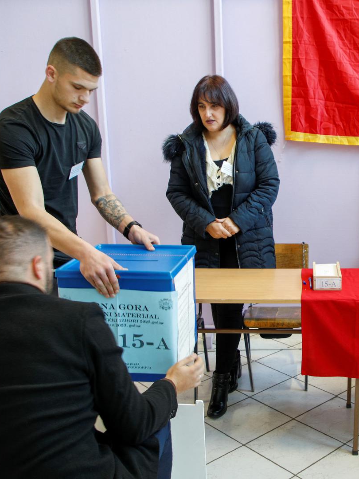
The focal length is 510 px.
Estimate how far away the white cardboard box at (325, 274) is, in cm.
226.0
